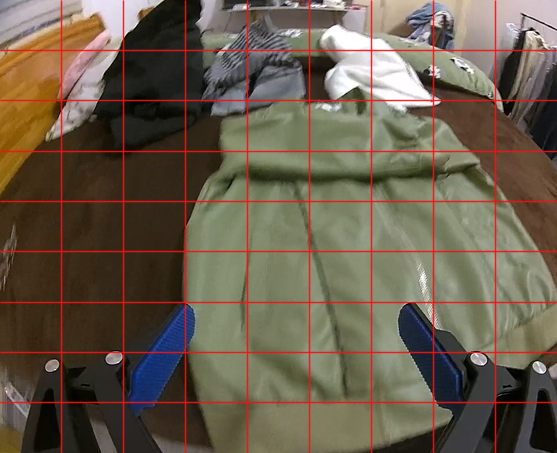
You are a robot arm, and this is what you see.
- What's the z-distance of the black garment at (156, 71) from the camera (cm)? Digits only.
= 57.9
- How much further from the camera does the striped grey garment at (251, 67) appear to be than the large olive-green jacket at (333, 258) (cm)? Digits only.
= 29.6
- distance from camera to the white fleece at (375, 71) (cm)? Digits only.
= 68.0
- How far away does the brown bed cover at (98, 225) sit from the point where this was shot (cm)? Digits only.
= 34.9
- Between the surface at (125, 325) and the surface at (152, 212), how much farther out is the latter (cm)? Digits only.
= 12.4
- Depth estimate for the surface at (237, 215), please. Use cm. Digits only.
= 32.9
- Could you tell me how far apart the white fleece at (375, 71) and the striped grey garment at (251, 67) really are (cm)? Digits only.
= 41.0
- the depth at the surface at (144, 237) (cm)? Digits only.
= 32.8
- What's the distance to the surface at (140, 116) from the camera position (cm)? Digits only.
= 57.6
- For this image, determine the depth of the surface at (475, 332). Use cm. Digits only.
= 19.4
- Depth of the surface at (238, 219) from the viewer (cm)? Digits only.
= 32.6
